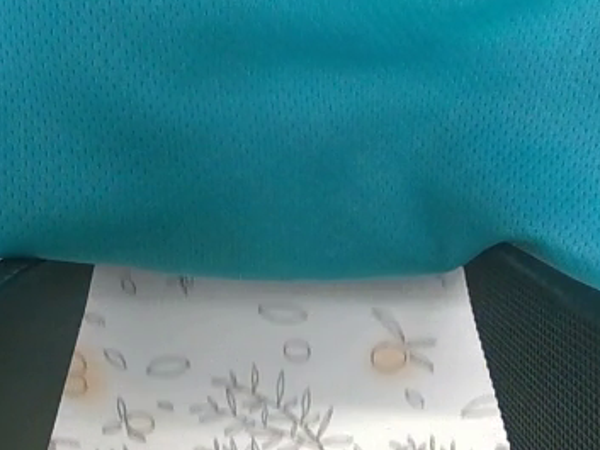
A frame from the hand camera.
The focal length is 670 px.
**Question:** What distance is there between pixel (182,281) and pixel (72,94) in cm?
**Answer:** about 5.4 centimetres

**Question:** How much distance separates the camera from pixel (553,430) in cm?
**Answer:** about 10.5 centimetres

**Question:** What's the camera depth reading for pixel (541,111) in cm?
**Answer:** about 12.5 centimetres

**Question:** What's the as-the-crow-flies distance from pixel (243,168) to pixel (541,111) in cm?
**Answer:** about 5.7 centimetres

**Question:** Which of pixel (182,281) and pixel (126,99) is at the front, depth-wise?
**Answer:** pixel (126,99)

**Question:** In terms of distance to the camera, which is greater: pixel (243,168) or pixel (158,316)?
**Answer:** pixel (158,316)

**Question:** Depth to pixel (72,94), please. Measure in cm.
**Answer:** about 12.0 centimetres

